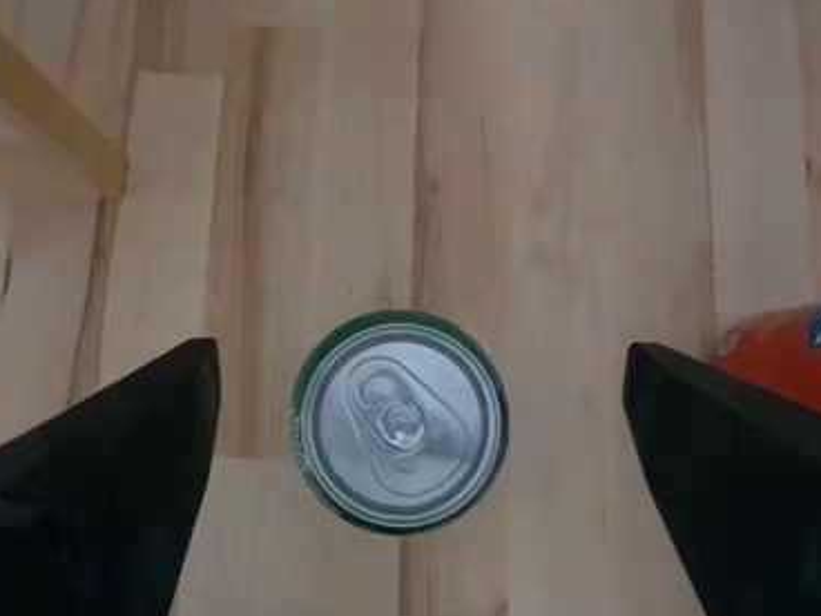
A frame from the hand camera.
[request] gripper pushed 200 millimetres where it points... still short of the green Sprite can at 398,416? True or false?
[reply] false
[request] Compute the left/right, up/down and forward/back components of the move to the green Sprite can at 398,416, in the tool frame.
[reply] left: 4 millimetres, down: 52 millimetres, forward: 73 millimetres
